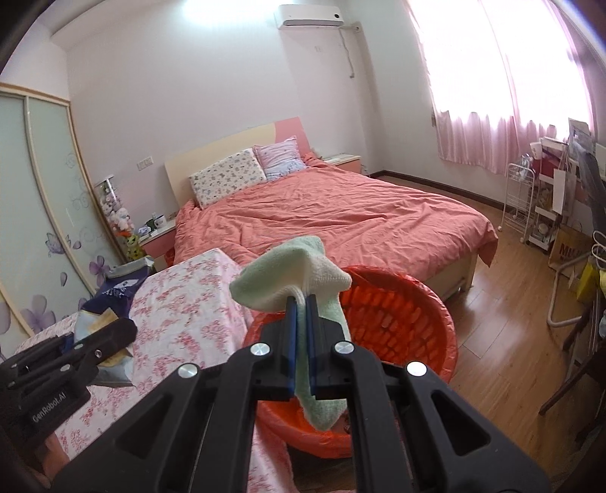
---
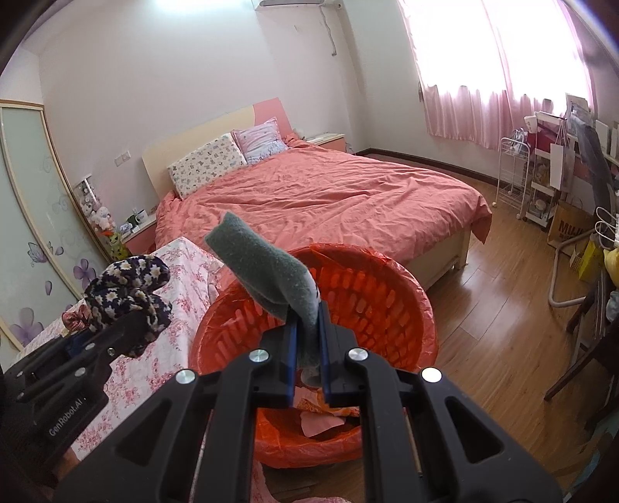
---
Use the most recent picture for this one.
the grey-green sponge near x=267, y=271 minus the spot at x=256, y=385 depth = 4.1 centimetres
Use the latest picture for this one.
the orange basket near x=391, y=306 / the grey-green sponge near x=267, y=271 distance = 24.2 centimetres
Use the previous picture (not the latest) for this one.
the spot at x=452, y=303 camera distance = 104.6 centimetres
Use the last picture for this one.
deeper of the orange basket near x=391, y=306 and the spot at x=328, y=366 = the orange basket near x=391, y=306
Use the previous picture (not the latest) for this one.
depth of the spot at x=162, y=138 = 185.2 centimetres
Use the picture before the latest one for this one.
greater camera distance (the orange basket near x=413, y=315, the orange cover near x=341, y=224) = the orange cover
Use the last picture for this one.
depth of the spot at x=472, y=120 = 151.3 centimetres
